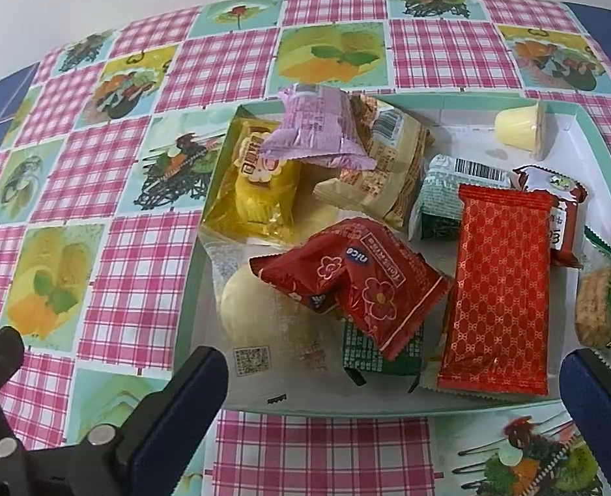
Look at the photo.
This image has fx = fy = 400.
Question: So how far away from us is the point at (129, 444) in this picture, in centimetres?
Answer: roughly 7.1 centimetres

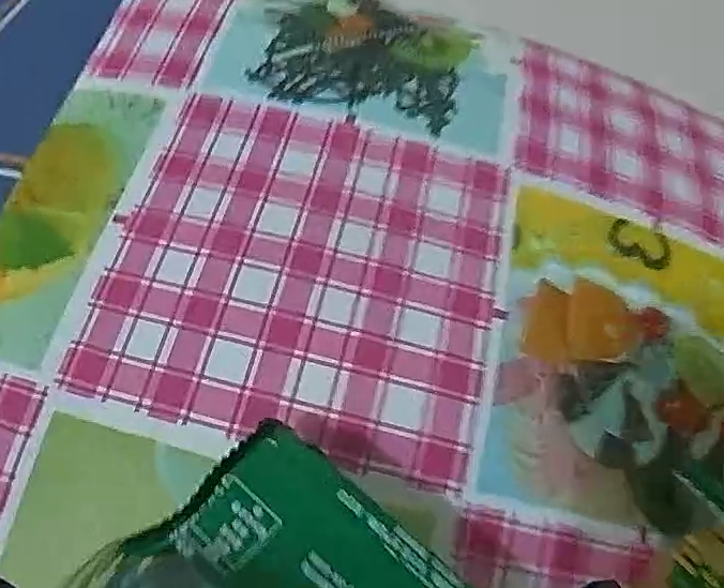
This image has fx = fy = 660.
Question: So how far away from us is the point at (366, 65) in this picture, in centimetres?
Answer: roughly 25.6 centimetres

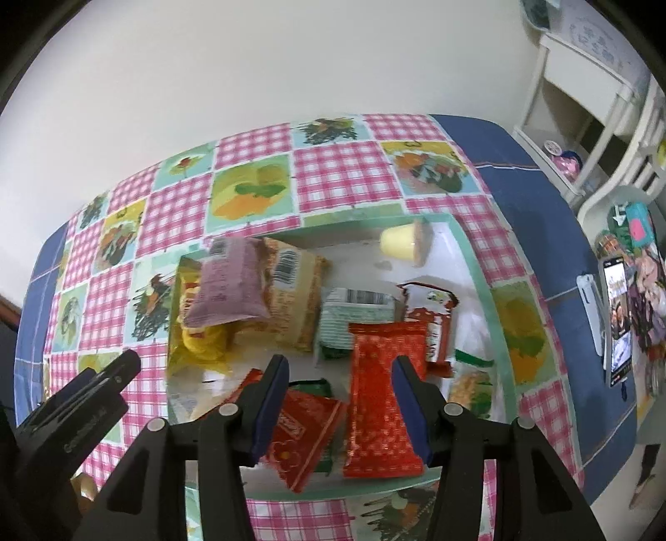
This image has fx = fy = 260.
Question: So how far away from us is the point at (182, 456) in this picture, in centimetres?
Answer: roughly 6.0 centimetres

